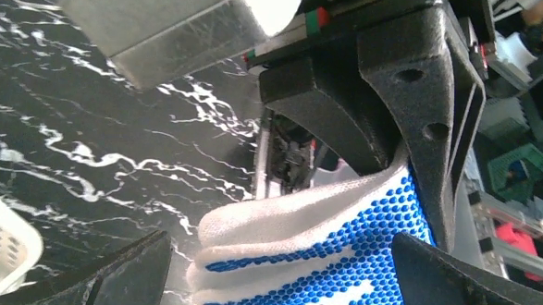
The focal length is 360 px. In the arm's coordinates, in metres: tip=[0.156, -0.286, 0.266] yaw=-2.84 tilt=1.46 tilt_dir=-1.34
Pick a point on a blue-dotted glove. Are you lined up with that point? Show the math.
Blue-dotted glove: at (299, 265)
Where the gripper would land if lowered vertically: (280, 239)
Gap right in the image ≈ 0.010 m
Gap up in the image ≈ -0.009 m
Image right, in the arm's axes = (cos(yaw), sin(yaw)) = (cos(-2.84), sin(-2.84)) = (-0.955, -0.297)
Image up, in the arm's axes = (-sin(yaw), cos(yaw)) = (0.297, -0.955)
Move = gap right × image right + gap up × image up = 0.010 × (-0.955, -0.297) + (-0.009) × (0.297, -0.955) = (-0.012, 0.006) m
New position = tip + move = (0.156, -0.286) + (-0.012, 0.006) = (0.144, -0.280) m
Distance to move = √((-0.012)² + 0.006²) = 0.013 m
Lined up (within 0.02 m)? 0.013 < 0.02, so yes
